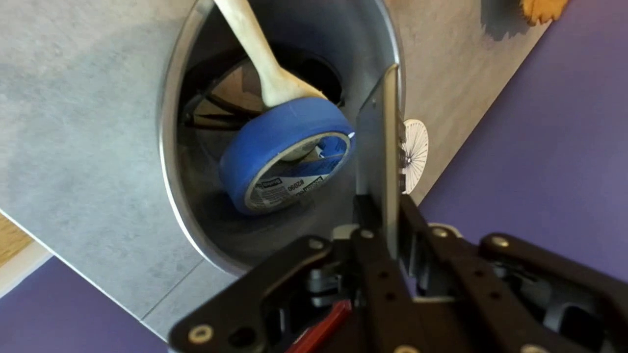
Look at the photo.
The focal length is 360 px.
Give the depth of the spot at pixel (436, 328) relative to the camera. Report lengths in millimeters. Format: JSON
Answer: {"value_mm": 86}
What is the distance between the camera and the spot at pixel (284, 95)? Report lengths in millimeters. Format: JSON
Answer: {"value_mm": 206}
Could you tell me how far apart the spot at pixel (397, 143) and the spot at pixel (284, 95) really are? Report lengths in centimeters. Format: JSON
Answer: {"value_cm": 8.7}
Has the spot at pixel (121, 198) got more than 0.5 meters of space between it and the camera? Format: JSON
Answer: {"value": false}
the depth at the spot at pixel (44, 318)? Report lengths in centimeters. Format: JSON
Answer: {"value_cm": 72.1}
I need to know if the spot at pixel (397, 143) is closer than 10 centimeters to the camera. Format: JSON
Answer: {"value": false}
